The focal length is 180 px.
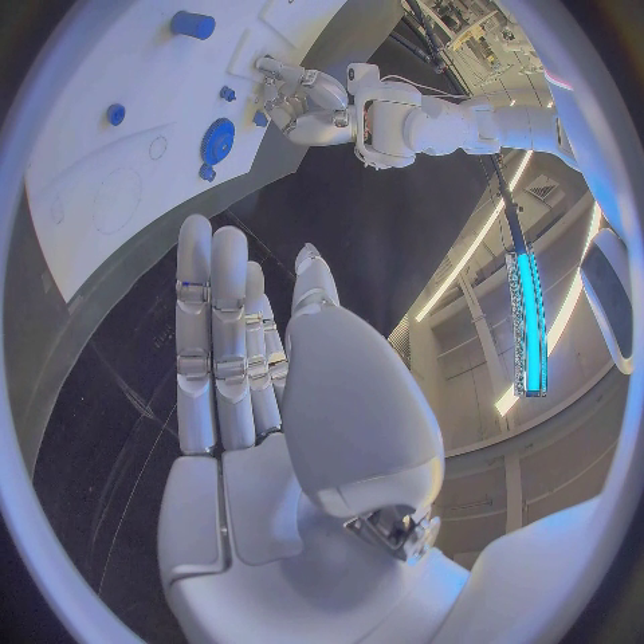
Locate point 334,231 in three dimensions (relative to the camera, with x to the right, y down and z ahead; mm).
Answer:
(111, -426, 1024)

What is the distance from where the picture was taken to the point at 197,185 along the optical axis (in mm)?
223

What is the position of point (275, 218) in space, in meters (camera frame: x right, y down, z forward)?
(-0.230, -0.471, 0.958)

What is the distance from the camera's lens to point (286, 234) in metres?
1.003

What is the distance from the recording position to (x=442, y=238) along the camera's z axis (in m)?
1.048

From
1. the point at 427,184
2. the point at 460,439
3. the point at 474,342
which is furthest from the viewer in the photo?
the point at 474,342

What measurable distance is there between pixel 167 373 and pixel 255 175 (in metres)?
0.637

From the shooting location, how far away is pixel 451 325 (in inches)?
95.71

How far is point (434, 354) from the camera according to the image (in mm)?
2297

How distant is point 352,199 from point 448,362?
251.3 cm

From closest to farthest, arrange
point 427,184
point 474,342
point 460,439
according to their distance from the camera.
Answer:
point 427,184, point 460,439, point 474,342

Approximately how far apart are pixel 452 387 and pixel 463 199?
2088 millimetres

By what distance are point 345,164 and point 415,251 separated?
0.643m

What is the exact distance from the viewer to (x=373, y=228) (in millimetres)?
1023

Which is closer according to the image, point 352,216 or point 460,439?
point 352,216

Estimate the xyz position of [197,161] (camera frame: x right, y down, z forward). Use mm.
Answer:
(-168, -181, 187)

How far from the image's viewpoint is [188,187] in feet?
0.666

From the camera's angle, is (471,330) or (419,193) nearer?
(419,193)

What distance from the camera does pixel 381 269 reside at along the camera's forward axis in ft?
3.731

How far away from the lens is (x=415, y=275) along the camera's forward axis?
116.4 cm

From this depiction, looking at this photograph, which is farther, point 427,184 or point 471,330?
point 471,330

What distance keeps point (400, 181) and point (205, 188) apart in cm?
106.7

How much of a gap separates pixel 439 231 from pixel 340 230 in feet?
2.335
